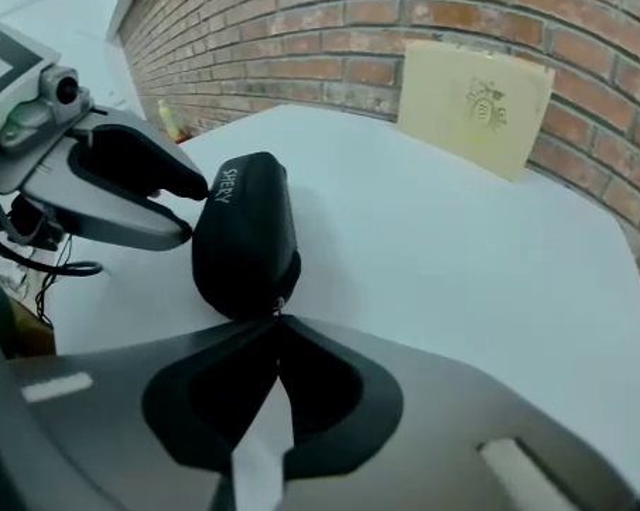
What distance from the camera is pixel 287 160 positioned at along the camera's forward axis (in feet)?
0.98

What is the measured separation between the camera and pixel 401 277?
0.18 meters

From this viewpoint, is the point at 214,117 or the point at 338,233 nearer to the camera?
the point at 338,233

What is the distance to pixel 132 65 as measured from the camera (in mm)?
951

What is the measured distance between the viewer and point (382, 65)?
1.048 ft

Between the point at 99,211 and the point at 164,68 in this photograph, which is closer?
the point at 99,211

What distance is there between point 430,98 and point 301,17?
14.02 inches

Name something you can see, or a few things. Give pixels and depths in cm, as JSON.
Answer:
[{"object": "case", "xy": [245, 232], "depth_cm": 12.1}]

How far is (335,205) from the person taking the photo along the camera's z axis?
0.770 feet

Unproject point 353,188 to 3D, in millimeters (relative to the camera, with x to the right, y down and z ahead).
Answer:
(43, -80, 253)

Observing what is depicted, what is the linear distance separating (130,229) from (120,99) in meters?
2.57

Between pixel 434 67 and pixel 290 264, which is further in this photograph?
pixel 434 67

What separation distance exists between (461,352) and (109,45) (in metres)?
2.79

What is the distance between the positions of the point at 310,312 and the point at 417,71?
1.268ft

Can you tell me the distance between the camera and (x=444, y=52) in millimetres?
213

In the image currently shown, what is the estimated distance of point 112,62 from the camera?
0.87 meters

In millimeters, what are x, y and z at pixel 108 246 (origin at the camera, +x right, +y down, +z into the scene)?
(-249, 1, 182)

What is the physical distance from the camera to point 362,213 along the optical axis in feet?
0.74
